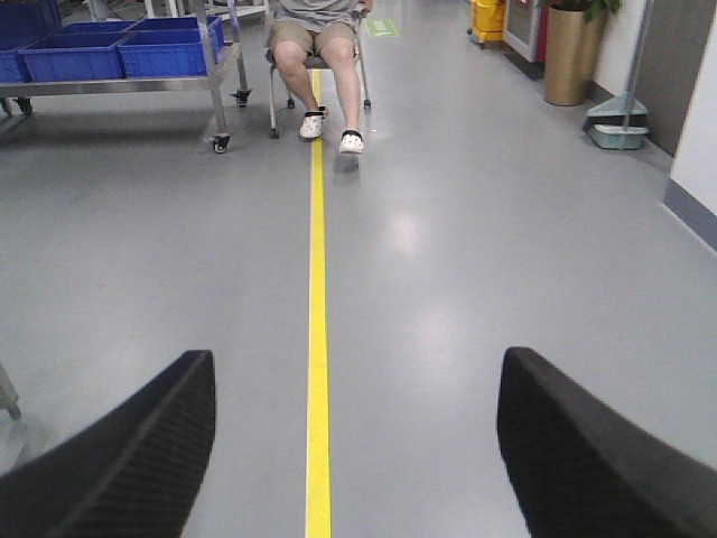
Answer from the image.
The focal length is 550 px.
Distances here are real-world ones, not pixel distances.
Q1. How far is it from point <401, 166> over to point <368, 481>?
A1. 1.77 meters

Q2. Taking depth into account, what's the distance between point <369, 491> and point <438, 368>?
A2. 0.44 meters

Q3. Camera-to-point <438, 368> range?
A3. 1.61 meters

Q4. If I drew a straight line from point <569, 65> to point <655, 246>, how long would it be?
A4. 1.64 meters

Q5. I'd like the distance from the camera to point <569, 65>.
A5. 3.34 meters

